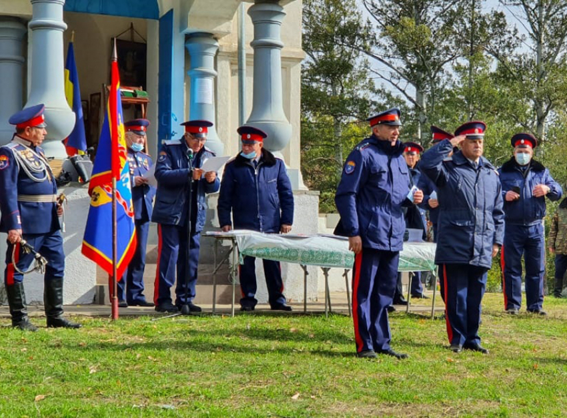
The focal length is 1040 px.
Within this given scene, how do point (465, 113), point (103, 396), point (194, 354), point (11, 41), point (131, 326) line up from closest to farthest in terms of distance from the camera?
1. point (103, 396)
2. point (194, 354)
3. point (131, 326)
4. point (11, 41)
5. point (465, 113)

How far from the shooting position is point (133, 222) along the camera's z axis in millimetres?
11047

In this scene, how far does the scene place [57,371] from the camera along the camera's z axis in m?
7.41

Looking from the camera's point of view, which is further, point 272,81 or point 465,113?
point 465,113

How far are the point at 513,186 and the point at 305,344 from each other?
15.4 ft

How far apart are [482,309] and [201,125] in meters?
4.31

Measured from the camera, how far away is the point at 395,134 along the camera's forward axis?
28.9 feet

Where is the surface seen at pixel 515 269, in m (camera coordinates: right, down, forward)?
(2.86, 0.74, 12.82)

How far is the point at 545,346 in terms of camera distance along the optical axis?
31.9 feet

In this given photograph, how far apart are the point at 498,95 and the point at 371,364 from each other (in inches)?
1132

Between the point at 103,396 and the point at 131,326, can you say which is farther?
the point at 131,326

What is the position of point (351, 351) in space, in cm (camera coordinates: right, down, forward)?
(57, 119, 871)

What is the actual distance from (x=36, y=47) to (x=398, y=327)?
18.3 ft

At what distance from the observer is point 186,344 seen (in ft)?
28.6

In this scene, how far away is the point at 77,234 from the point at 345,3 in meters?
27.5

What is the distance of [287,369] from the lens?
7.73 meters

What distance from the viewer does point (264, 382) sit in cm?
729

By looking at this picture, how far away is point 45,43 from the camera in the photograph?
12.5 m

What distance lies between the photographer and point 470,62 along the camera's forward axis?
119 ft

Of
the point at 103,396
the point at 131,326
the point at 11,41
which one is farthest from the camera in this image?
the point at 11,41

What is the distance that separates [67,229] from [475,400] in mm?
6619

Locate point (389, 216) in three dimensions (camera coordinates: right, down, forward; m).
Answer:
(0.89, 0.06, 8.74)

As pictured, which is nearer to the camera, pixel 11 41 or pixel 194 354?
pixel 194 354
